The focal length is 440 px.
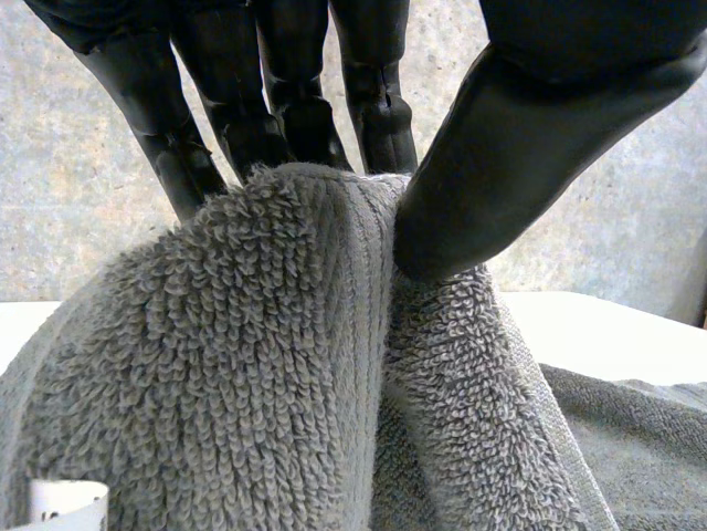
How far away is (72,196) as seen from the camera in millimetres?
540

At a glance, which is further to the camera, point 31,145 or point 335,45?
point 335,45

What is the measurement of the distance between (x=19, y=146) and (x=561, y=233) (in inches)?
37.06

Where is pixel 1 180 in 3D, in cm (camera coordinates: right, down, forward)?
(-41.6, -10.4, 50.7)

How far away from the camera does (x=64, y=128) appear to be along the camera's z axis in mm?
522

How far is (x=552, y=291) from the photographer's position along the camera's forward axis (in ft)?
3.11

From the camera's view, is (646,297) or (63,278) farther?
(646,297)

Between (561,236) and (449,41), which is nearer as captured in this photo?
(449,41)

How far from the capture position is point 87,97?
0.53 metres

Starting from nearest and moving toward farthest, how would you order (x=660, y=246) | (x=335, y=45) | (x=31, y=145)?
(x=31, y=145)
(x=335, y=45)
(x=660, y=246)

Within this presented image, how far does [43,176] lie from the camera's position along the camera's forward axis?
523mm

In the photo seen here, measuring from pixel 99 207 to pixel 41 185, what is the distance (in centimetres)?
6.6

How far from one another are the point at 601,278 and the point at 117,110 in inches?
40.24

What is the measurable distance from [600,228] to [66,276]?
3.355 feet

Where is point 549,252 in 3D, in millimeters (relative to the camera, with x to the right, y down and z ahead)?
(416, -35, 922)

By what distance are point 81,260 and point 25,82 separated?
0.21 metres

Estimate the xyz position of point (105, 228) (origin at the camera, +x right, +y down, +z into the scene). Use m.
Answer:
(-0.325, -0.053, 0.562)

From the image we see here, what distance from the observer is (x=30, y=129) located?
0.51 metres

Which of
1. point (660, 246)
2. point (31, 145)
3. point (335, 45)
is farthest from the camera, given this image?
point (660, 246)

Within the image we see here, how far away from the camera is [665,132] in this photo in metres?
1.00

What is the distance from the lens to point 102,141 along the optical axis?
541 millimetres

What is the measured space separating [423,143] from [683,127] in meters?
0.74

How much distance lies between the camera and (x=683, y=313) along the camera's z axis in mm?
1209
